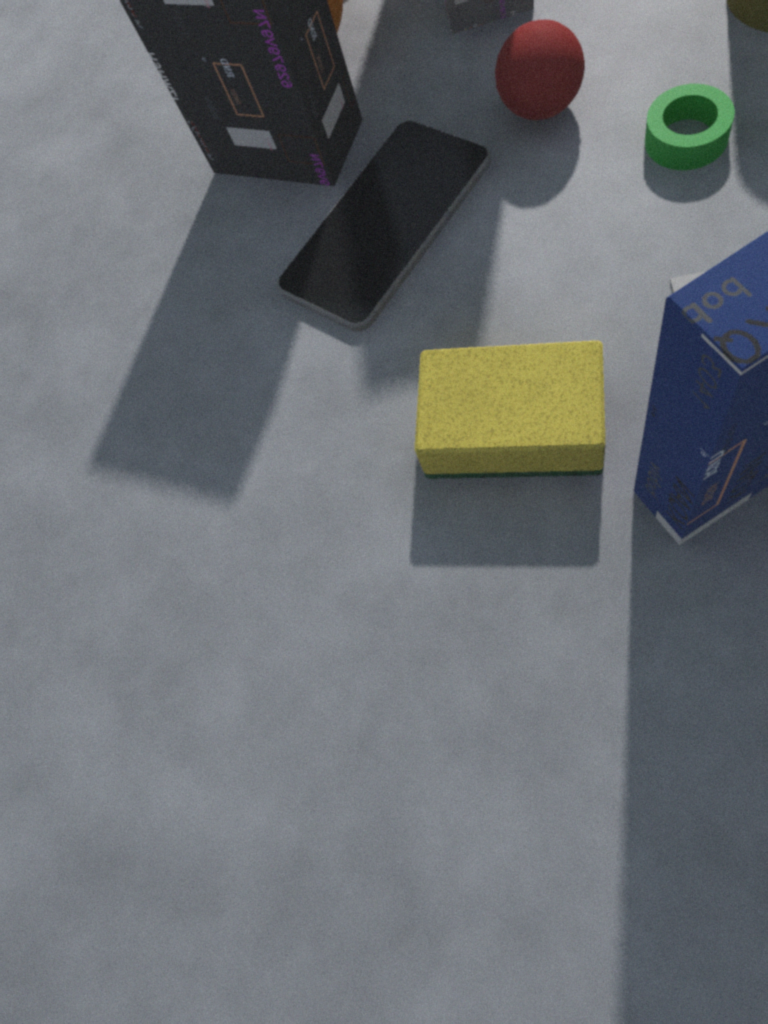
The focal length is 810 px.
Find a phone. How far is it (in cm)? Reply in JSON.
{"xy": [383, 224], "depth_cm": 52.6}
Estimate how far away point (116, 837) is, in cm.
42.5
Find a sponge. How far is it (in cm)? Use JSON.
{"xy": [511, 411], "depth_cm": 42.5}
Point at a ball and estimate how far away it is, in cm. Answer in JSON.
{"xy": [539, 69], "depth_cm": 49.3}
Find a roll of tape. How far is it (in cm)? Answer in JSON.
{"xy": [688, 107], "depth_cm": 50.5}
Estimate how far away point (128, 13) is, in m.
0.472
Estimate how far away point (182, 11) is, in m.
0.458
